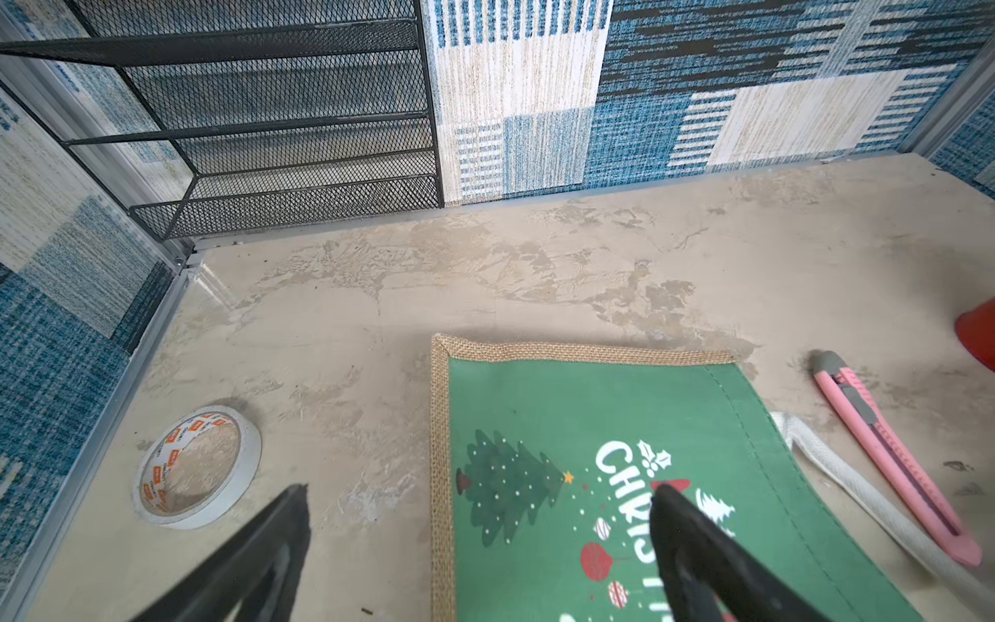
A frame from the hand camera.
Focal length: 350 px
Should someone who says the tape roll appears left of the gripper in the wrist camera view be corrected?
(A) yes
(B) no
(B)
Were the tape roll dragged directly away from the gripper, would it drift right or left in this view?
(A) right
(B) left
(B)
